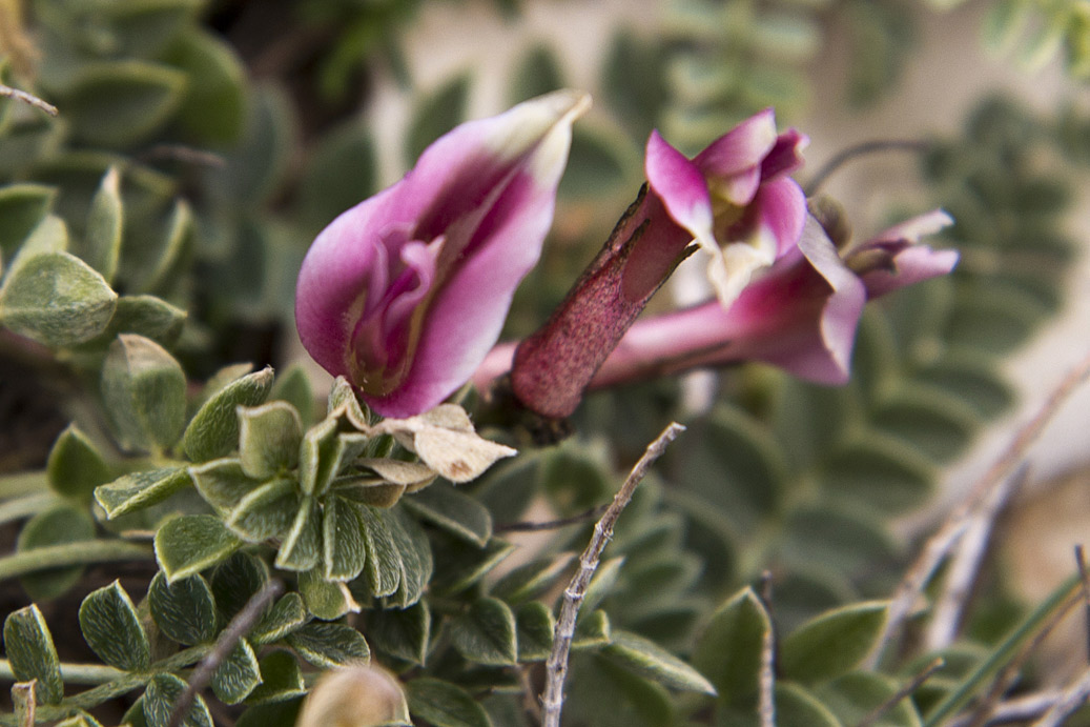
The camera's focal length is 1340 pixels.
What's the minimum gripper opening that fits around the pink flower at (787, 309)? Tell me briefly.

From the image, the width of the pink flower at (787, 309) is estimated at 0.008 meters.

